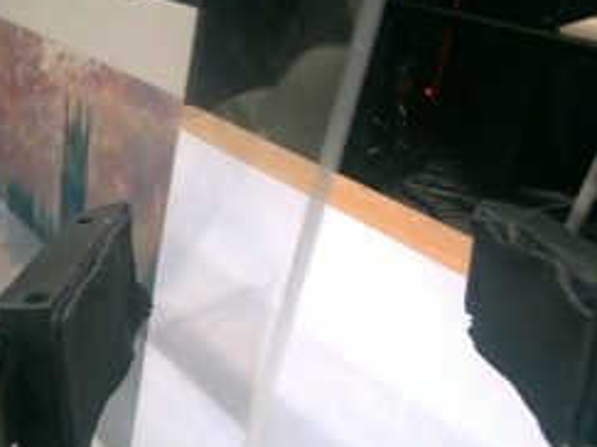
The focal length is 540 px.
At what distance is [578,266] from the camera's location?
3.02 inches

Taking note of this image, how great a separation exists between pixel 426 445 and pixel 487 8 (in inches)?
65.51

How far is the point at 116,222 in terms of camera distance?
0.089 metres

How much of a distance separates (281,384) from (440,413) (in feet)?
0.327

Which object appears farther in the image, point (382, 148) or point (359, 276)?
point (382, 148)

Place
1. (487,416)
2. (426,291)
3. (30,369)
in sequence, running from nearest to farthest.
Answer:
(30,369)
(487,416)
(426,291)

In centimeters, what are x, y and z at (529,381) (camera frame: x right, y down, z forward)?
(3.5, 2.4, 8.6)

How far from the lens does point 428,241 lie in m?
0.546

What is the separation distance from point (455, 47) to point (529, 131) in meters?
0.433

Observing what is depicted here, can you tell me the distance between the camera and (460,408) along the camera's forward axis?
0.348 m

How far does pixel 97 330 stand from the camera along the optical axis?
76 mm

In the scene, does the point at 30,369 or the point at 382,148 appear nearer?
the point at 30,369

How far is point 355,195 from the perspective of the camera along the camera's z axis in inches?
23.99

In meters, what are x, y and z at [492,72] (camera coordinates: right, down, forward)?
(0.630, -0.495, 1.778)

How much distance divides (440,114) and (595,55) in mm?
1029

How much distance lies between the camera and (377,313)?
41.4cm

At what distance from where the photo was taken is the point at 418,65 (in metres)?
1.989

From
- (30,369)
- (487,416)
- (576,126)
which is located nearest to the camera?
(30,369)

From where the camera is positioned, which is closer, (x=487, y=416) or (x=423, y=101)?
(x=487, y=416)

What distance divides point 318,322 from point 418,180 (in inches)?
68.76

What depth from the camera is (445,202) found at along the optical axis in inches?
77.49

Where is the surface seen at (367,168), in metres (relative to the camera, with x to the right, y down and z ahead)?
(0.238, -0.195, 1.899)
